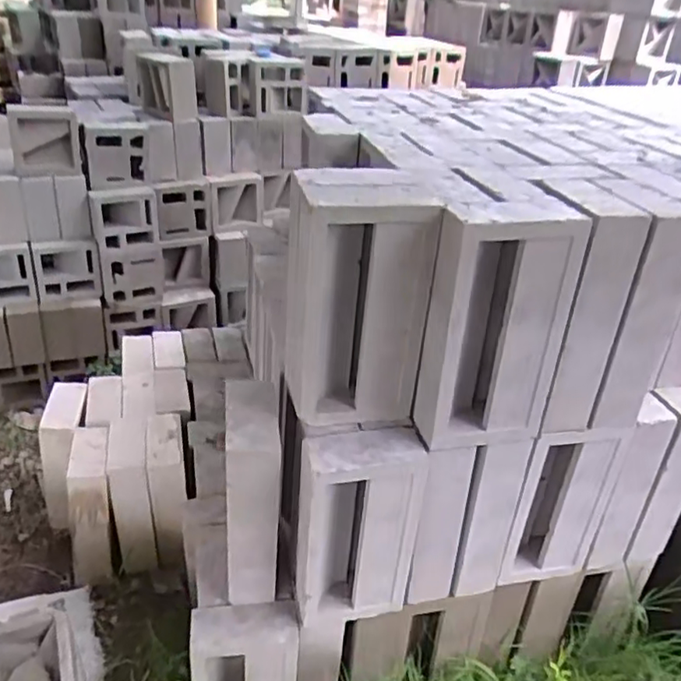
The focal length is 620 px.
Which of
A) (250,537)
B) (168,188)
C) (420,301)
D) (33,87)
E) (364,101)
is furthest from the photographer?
(33,87)

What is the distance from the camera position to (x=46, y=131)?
1.731 m

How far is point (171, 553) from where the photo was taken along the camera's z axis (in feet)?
5.411

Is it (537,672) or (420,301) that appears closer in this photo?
(420,301)

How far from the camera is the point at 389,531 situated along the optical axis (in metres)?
1.118

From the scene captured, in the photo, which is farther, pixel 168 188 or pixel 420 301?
pixel 168 188

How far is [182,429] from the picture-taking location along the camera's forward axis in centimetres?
162.7

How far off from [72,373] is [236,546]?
1211mm

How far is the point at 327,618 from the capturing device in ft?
3.953

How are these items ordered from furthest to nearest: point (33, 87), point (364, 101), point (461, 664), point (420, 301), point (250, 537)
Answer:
point (33, 87) → point (364, 101) → point (461, 664) → point (250, 537) → point (420, 301)

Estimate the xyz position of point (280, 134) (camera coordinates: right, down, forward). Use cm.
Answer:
(-20.5, -70.8, 213.1)

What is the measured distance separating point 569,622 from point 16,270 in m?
1.780

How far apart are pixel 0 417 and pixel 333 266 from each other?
5.070ft

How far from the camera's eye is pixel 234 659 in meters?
1.171

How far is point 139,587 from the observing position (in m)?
1.618

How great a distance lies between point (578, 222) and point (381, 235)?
0.287 m

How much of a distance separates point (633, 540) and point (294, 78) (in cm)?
169.2

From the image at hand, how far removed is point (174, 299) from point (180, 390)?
53.4 centimetres

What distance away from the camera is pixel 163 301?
2135 mm

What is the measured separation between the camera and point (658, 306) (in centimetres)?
106.5

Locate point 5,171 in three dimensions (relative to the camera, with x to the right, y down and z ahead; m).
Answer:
(-0.959, -0.486, 1.779)

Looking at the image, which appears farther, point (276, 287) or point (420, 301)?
point (276, 287)

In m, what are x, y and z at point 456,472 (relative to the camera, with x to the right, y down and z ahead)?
(0.205, 0.233, 1.095)
